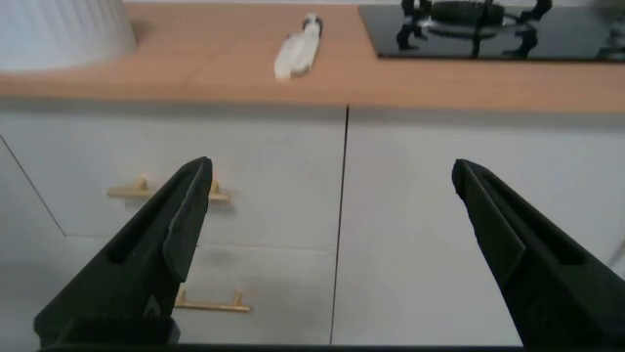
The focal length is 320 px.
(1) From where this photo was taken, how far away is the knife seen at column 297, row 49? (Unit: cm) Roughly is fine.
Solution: 39 centimeters
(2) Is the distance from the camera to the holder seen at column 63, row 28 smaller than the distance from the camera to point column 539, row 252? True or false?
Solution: false
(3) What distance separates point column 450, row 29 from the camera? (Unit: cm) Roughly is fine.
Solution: 52 centimeters
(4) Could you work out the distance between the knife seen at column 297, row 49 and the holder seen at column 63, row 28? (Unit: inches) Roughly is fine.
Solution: 10 inches
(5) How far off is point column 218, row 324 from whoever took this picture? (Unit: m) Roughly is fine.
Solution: 0.67 meters
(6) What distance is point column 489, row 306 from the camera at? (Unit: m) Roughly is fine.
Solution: 0.59 meters
